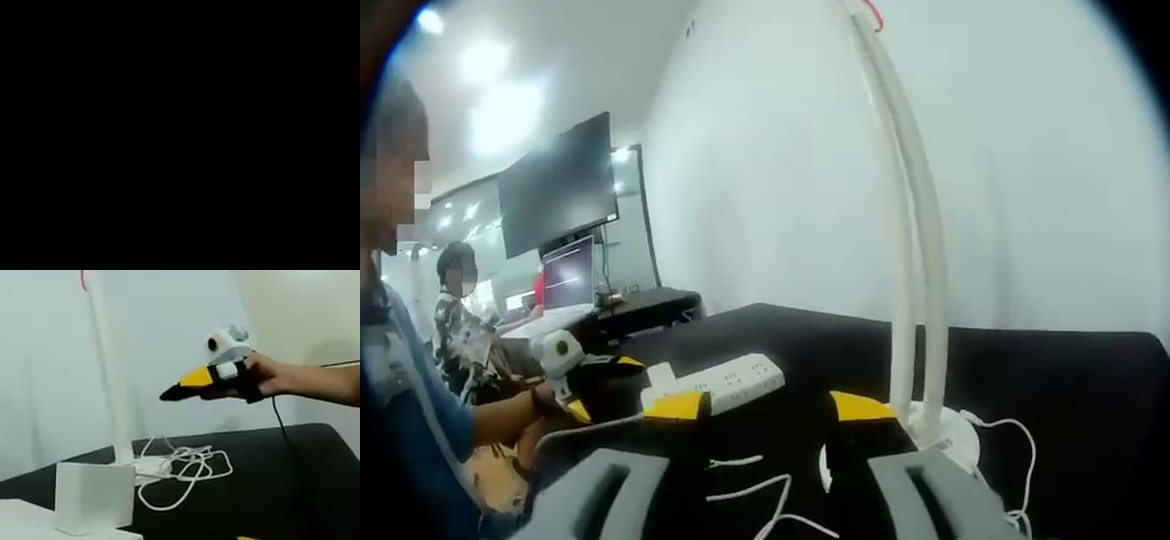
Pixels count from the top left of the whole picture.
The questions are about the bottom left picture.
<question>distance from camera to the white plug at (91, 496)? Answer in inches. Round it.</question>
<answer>About 6 in.</answer>
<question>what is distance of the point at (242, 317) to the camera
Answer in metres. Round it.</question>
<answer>About 0.70 m.</answer>
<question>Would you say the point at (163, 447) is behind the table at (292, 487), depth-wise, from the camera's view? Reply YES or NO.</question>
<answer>YES.</answer>
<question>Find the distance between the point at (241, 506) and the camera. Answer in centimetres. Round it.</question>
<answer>About 26 cm.</answer>
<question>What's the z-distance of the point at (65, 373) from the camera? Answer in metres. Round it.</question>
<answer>About 0.72 m.</answer>
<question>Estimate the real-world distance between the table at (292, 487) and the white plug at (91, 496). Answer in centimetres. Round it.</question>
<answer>About 23 cm.</answer>
